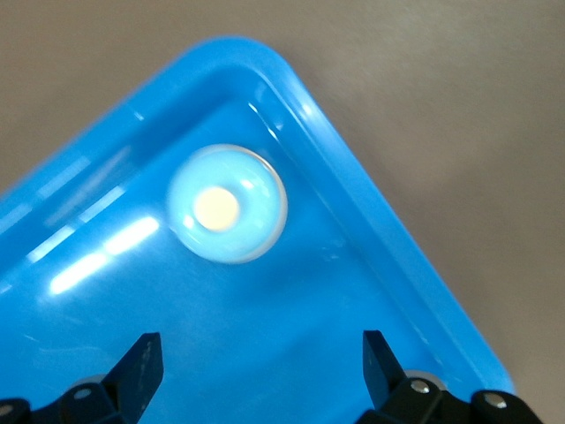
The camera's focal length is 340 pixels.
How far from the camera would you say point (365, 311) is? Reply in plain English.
The camera is 20.5cm from point (365, 311).
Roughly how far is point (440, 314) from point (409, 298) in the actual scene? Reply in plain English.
My estimate is 1.7cm.
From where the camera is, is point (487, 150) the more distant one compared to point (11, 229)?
yes
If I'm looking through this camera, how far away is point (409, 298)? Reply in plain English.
Looks like 18.6cm.
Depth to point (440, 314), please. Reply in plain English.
Point (440, 314) sits about 17.5cm away.
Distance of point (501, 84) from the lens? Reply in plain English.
It's roughly 19.5cm from the lens.
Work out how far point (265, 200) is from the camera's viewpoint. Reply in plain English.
That's 16.8cm.
